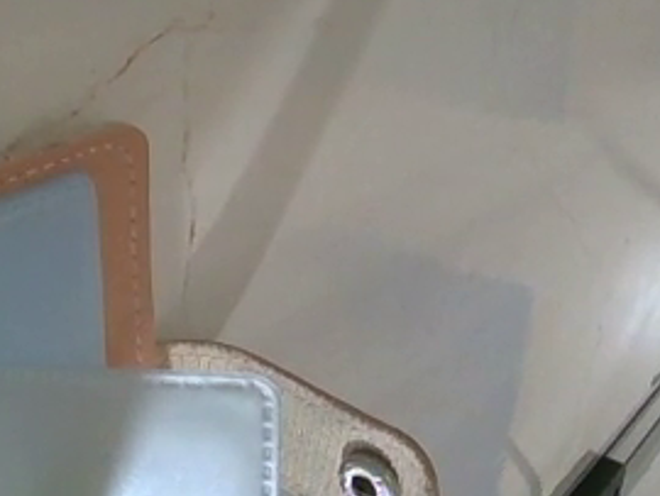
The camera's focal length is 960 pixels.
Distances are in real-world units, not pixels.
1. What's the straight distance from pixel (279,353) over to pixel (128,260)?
5.7 centimeters.
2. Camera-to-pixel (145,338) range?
15.2 centimeters.
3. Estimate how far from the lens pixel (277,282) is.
18.4 centimeters.
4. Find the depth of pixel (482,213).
26.1 centimeters.
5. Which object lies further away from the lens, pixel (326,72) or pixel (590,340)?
Pixel (590,340).
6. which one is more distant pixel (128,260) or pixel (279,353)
Pixel (279,353).
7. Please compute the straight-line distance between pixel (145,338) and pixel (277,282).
3.8 centimeters.
